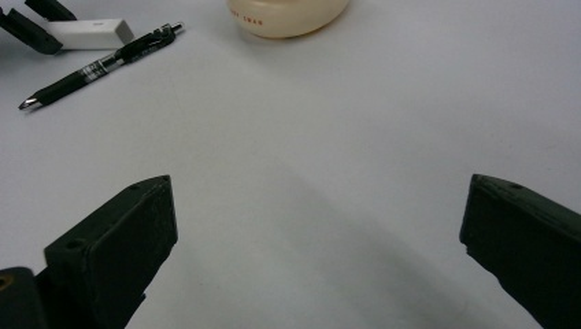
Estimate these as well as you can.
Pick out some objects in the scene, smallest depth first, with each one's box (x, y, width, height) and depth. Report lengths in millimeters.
black plastic part: [45, 177, 132, 152], 72 mm
black plastic part: [460, 175, 121, 154], 81 mm
black pen: [19, 22, 165, 88], 255 mm

